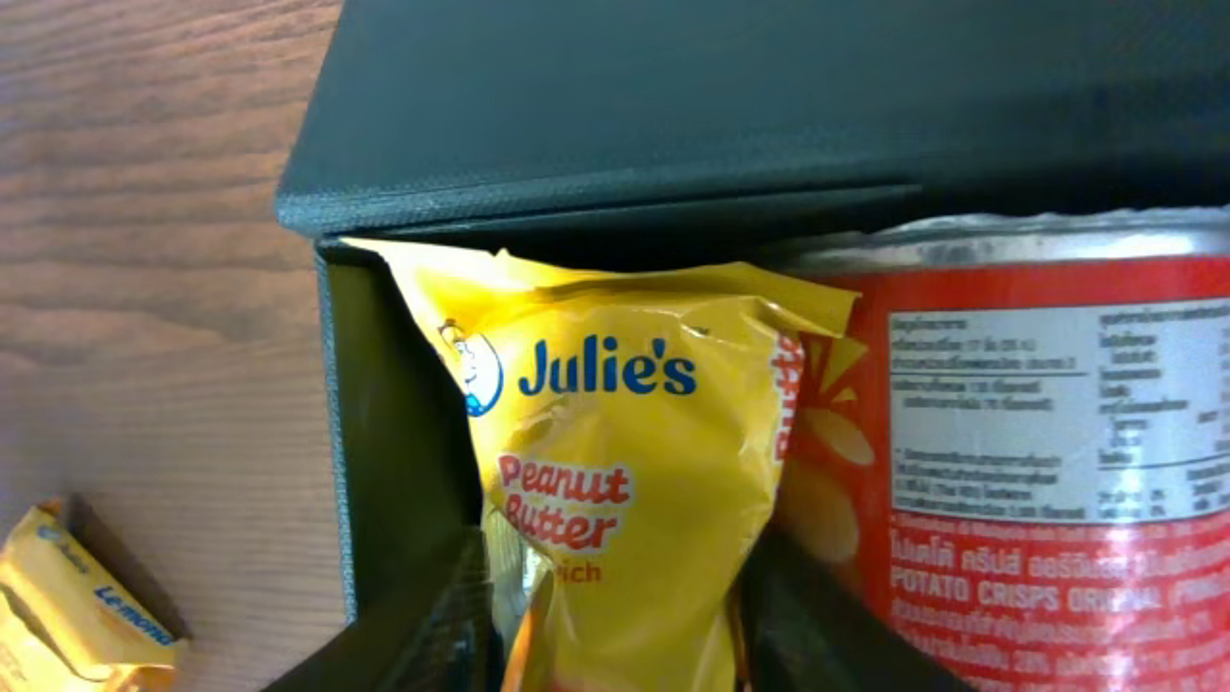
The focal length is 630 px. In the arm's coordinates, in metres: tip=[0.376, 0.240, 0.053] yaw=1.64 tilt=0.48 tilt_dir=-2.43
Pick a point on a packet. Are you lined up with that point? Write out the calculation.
Packet: at (625, 371)
Spot straight below the gripper: (608, 572)
Offset right in the image ≈ 0.007 m
Offset up in the image ≈ 0.033 m
Image right, in the arm's axes = (cos(yaw), sin(yaw)) = (cos(1.64), sin(1.64)) = (-0.069, 0.998)
Image up, in the arm's axes = (-sin(yaw), cos(yaw)) = (-0.998, -0.069)
Move = offset right × image right + offset up × image up = 0.007 × (-0.069, 0.998) + 0.033 × (-0.998, -0.069) = (-0.033, 0.005) m
Goal = tip + move = (0.376, 0.240) + (-0.033, 0.005) = (0.343, 0.245) m
Length of the move = √((-0.033)² + 0.005²) = 0.033 m
Lined up (within 0.02 m)? 0.033 ≥ 0.02, so no
